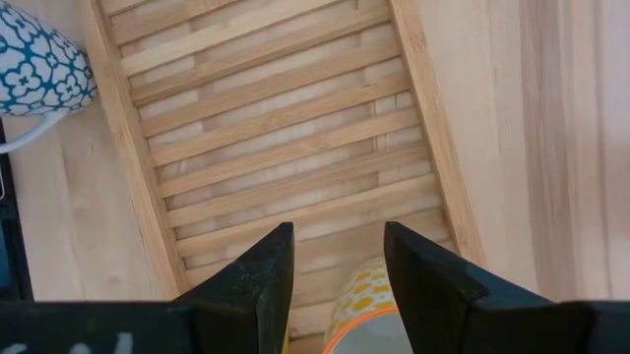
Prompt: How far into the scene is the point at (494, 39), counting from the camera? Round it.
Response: about 0.23 m

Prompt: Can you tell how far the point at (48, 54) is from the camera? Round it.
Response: about 0.22 m

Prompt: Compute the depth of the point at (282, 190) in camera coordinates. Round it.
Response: about 0.26 m

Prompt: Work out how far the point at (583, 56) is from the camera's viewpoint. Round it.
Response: about 0.23 m

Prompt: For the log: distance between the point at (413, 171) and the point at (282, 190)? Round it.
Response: about 0.11 m

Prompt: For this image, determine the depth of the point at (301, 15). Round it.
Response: about 0.25 m

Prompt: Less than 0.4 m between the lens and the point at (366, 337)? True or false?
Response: true

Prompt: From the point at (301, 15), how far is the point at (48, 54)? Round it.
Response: about 0.19 m

